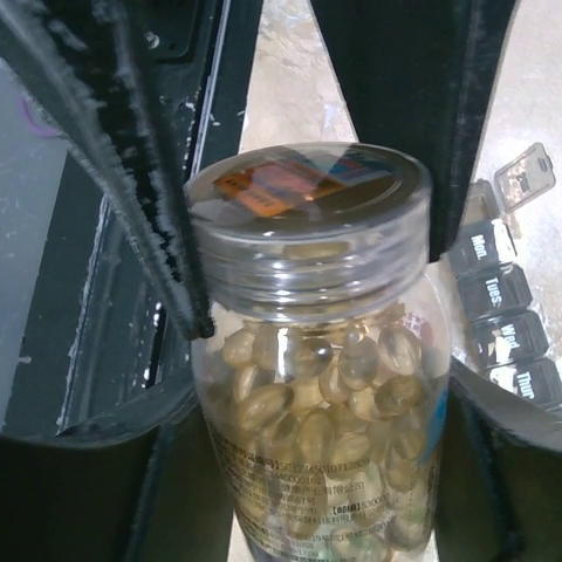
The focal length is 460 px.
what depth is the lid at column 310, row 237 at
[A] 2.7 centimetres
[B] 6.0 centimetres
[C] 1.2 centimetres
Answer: [B] 6.0 centimetres
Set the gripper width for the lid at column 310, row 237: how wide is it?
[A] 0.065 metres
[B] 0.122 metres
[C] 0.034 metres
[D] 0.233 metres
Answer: [C] 0.034 metres
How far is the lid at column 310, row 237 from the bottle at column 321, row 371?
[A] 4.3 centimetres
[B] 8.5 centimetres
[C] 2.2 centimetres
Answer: [C] 2.2 centimetres
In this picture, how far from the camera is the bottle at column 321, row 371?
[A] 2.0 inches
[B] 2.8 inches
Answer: [B] 2.8 inches
